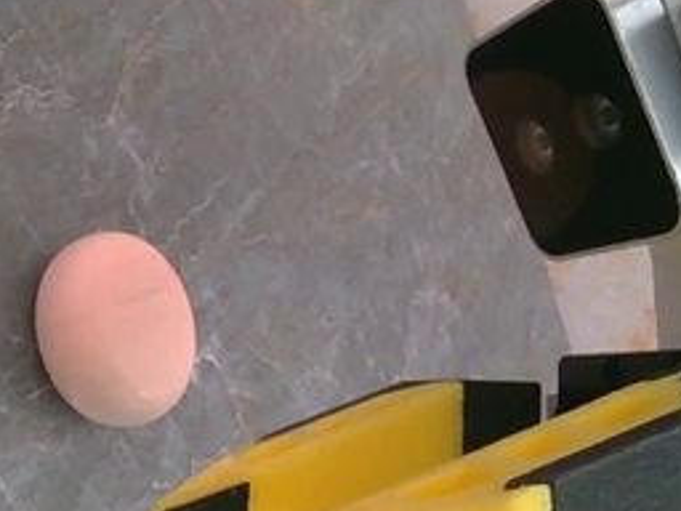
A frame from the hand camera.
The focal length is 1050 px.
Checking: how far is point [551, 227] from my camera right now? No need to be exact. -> 184 millimetres.
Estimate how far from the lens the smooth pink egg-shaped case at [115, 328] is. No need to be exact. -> Around 248 millimetres.
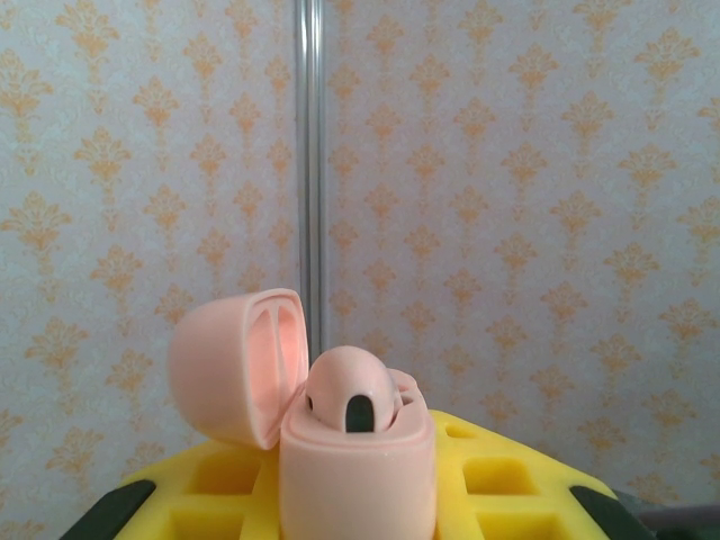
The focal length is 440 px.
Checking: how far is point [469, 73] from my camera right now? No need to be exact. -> 607 millimetres.
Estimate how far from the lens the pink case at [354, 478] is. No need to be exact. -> Around 51 millimetres.
